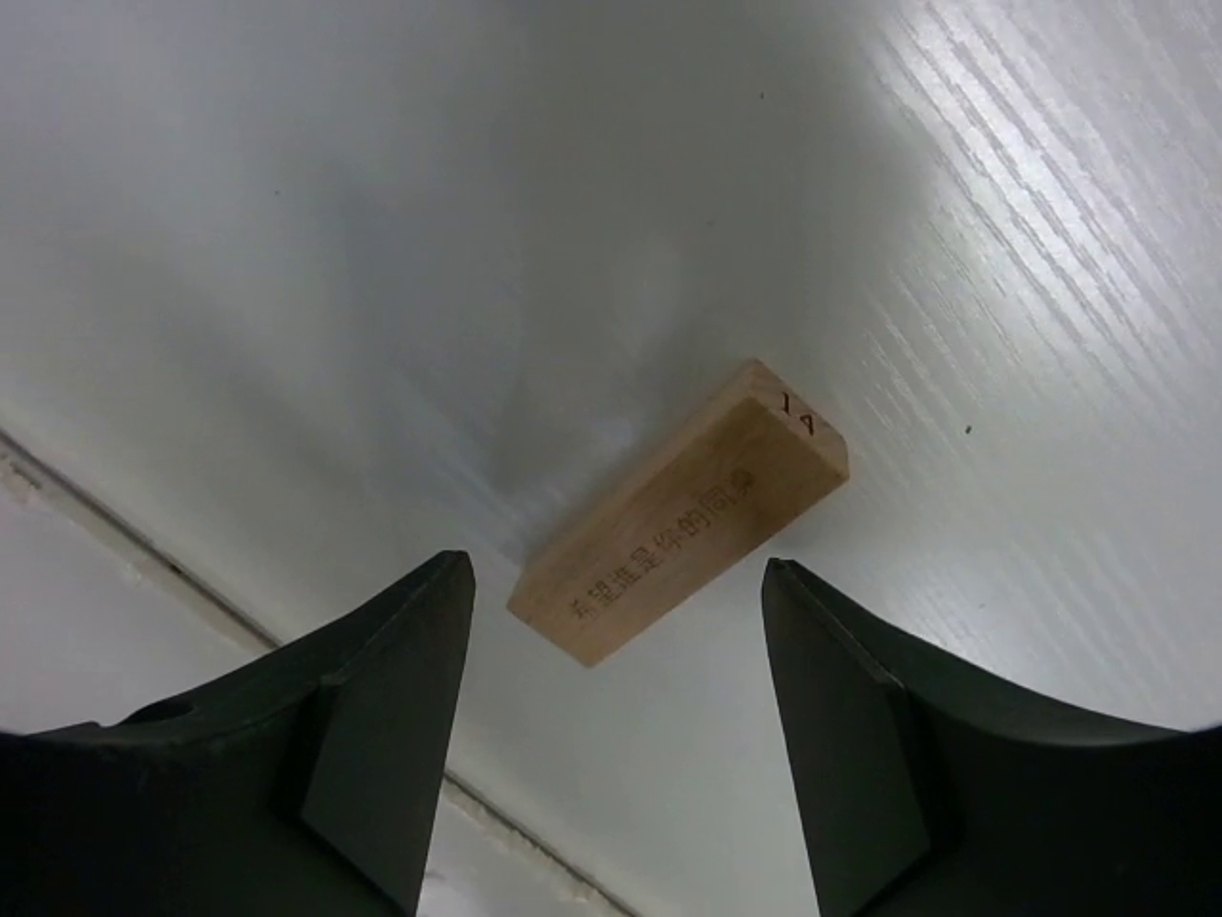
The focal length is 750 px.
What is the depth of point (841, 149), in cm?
11.6
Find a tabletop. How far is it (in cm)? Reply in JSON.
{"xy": [382, 230], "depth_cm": 13.6}
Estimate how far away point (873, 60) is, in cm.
10.8
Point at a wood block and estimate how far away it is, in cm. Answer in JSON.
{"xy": [678, 512], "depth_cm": 14.2}
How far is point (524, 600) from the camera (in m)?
0.163
